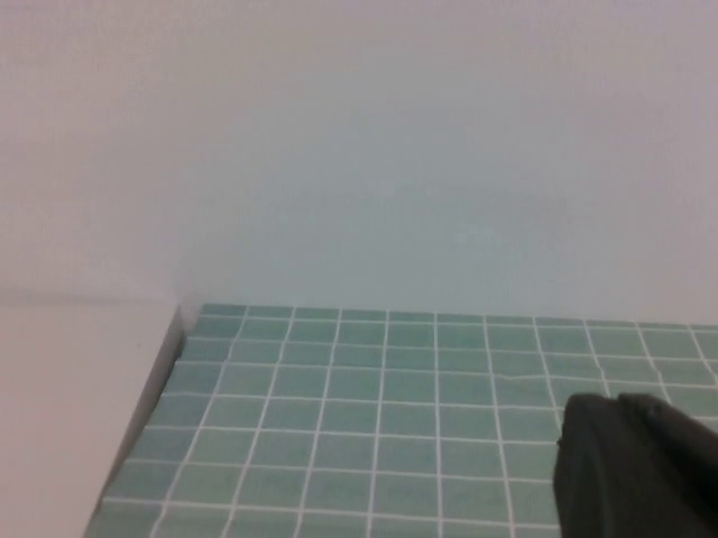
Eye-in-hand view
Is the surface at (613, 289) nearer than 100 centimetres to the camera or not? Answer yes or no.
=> Yes
